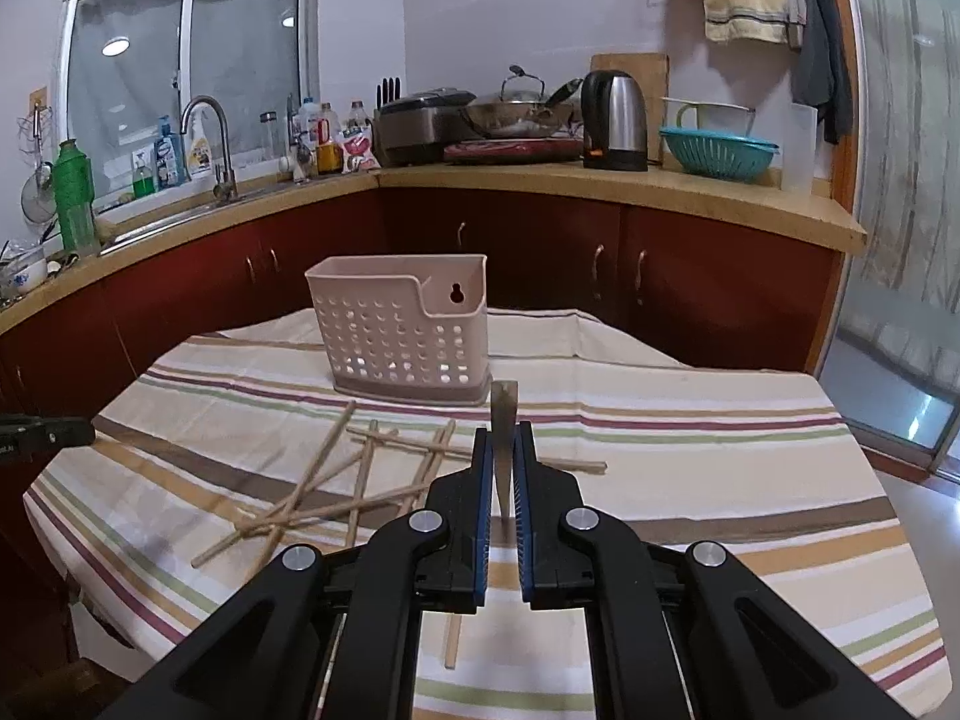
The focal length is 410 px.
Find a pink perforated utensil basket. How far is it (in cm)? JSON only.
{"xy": [403, 321], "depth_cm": 38.5}
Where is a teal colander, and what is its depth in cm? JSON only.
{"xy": [706, 153], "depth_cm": 75.7}
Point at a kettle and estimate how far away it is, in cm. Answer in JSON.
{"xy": [614, 105], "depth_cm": 72.4}
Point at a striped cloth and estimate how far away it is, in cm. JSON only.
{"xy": [748, 460], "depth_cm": 32.3}
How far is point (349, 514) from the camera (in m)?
0.299
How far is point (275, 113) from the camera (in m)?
1.226
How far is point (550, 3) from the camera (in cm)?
103.3
